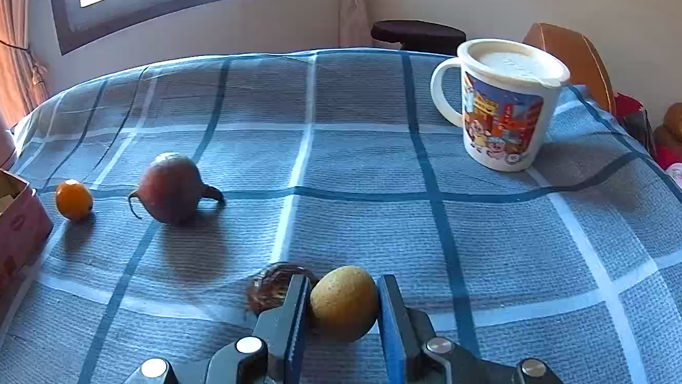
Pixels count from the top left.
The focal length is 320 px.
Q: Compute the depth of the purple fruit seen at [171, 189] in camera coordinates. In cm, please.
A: 18.9 cm.
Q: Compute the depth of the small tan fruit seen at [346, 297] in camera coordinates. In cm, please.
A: 10.5 cm.
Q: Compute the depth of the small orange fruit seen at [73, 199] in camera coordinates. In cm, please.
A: 20.2 cm.
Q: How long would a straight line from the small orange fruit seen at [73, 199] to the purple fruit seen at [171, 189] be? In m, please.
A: 0.118 m.
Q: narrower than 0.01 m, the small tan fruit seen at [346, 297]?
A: Nope.
